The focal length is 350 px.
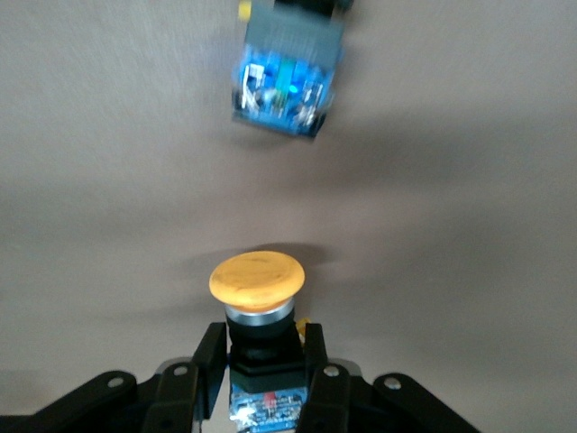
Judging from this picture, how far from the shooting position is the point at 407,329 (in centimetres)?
18.9

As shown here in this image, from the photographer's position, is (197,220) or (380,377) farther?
(197,220)

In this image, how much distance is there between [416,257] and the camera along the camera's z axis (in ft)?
0.575

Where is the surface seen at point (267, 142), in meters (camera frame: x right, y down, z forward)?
(-0.011, -0.034, 0.158)

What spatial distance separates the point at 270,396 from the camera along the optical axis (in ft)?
0.491

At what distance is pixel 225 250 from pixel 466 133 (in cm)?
12.6

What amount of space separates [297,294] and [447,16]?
0.143m

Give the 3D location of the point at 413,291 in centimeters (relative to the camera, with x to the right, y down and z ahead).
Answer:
(6.4, 3.9, 18.2)

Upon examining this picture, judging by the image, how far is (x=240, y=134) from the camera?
0.516 ft

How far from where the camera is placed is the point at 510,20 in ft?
0.460

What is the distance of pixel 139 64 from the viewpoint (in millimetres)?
149

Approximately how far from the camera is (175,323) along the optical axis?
0.628 feet

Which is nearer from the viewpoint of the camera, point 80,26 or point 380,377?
point 380,377

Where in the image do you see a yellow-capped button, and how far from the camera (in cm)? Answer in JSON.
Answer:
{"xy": [257, 280], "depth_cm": 13.9}

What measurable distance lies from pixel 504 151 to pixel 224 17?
0.444ft

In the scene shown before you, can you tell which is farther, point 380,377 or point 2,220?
point 2,220

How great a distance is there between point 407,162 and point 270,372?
0.110 m

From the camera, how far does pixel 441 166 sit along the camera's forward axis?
16.0 cm
